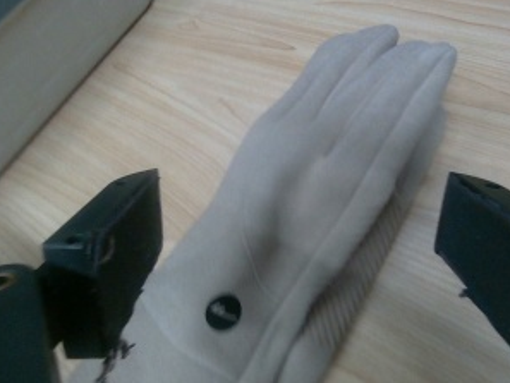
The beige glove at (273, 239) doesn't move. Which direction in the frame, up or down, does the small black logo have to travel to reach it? up
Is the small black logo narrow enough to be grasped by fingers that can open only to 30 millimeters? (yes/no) yes
